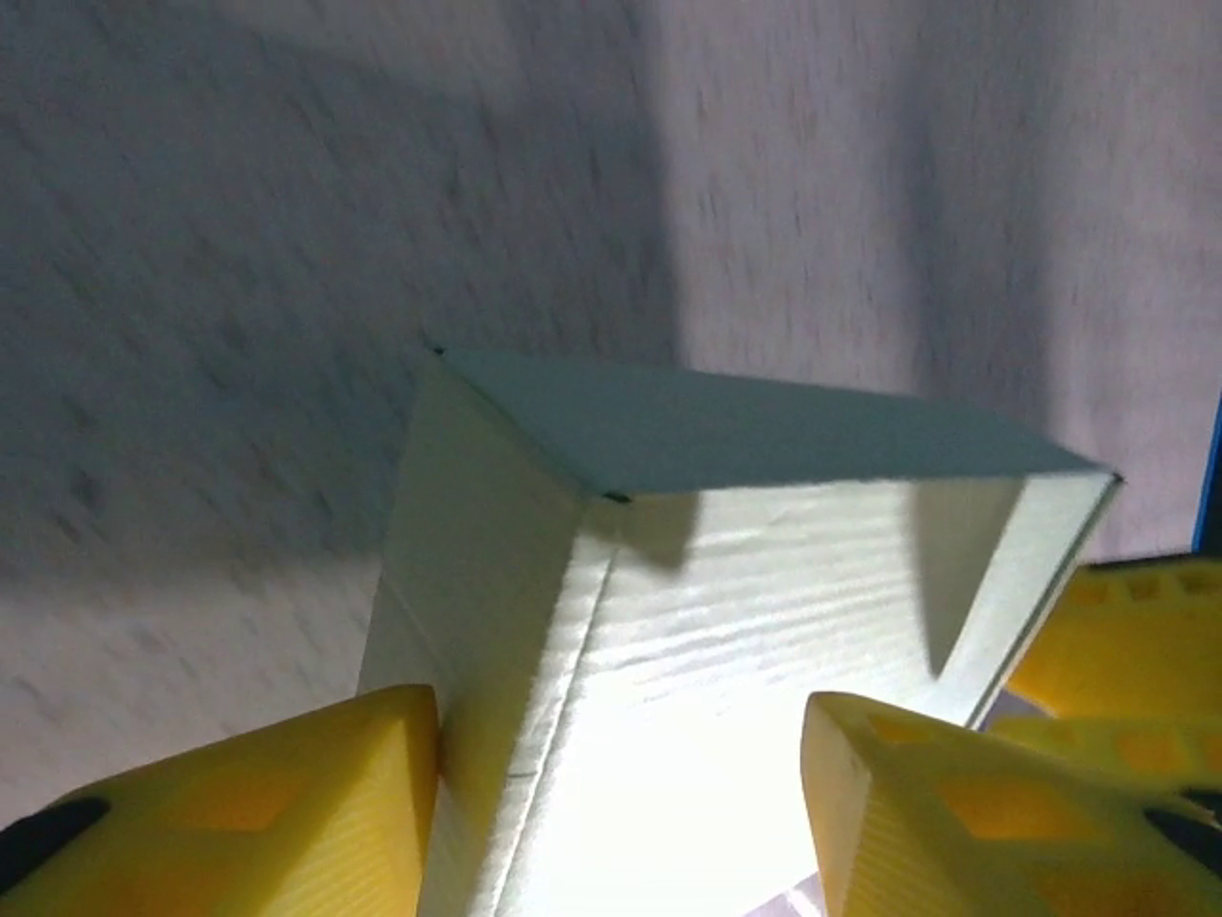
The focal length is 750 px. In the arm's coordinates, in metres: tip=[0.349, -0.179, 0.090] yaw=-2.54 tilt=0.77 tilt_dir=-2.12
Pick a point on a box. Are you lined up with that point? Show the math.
Box: pixel (724, 631)
Where the gripper would land if it went straight down: (618, 728)
Gap right in the picture ≈ 0.015 m
Gap up in the picture ≈ 0.010 m
Picture right, in the arm's axes = (cos(yaw), sin(yaw)) = (cos(-2.54), sin(-2.54)) = (-0.824, -0.566)
Picture up, in the arm's axes = (-sin(yaw), cos(yaw)) = (0.566, -0.824)
Move = gap right × picture right + gap up × picture up = 0.015 × (-0.824, -0.566) + 0.010 × (0.566, -0.824) = (-0.007, -0.017) m
Goal = tip + move = (0.349, -0.179) + (-0.007, -0.017) = (0.342, -0.196) m
Length of the move = √((-0.007)² + (-0.017)²) = 0.018 m
Lined up (within 0.02 m)? 0.018 < 0.02, so yes
